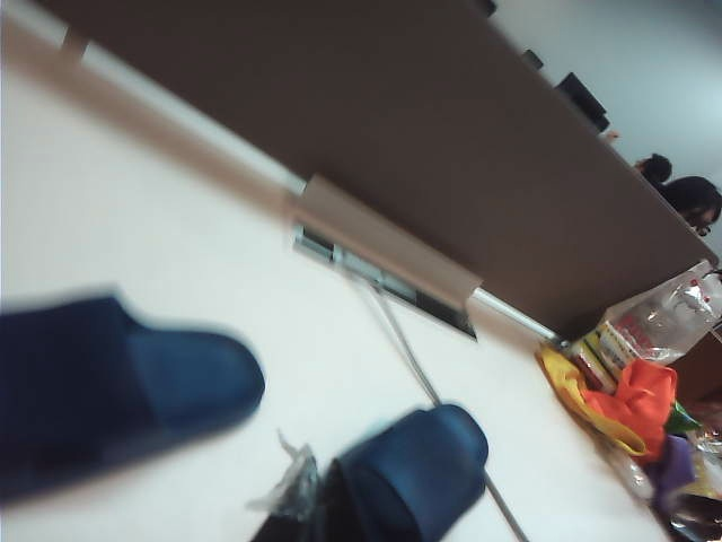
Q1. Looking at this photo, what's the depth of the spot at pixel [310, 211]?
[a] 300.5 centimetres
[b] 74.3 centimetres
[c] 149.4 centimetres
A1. b

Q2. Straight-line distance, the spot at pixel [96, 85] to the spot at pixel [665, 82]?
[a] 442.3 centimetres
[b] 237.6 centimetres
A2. a

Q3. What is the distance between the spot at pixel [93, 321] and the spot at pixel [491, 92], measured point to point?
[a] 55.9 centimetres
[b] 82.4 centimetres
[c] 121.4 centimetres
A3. a

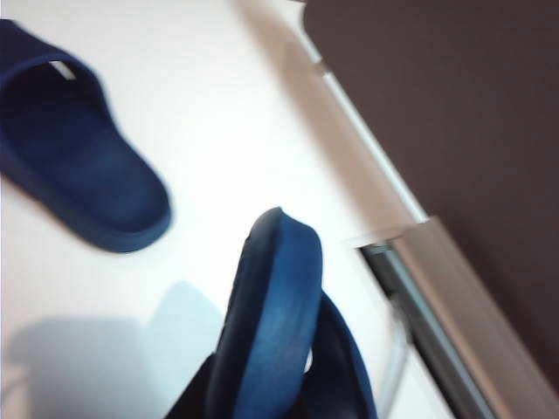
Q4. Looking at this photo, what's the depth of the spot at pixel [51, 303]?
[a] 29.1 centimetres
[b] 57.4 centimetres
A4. a

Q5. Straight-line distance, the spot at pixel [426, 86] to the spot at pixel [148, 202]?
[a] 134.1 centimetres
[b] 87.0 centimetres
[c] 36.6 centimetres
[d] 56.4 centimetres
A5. c

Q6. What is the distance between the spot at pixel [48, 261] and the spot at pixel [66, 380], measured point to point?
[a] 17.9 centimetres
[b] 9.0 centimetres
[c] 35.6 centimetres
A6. b

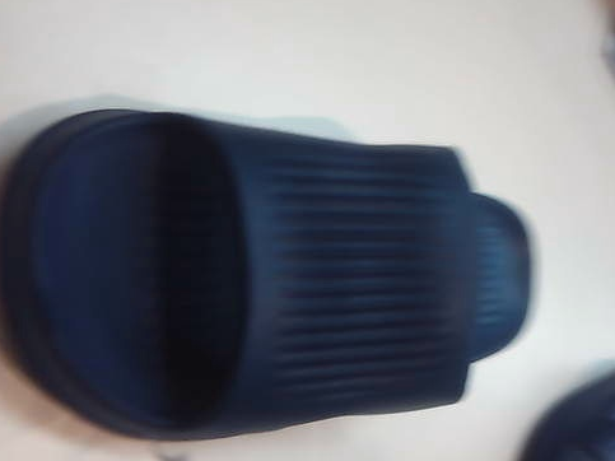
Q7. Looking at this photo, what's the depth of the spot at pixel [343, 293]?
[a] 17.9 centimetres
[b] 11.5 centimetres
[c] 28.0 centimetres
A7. a

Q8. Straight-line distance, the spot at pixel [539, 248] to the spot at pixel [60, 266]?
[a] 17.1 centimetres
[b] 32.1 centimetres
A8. b

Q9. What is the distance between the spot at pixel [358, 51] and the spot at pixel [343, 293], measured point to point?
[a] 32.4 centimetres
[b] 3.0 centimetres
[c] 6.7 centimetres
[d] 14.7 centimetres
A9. d

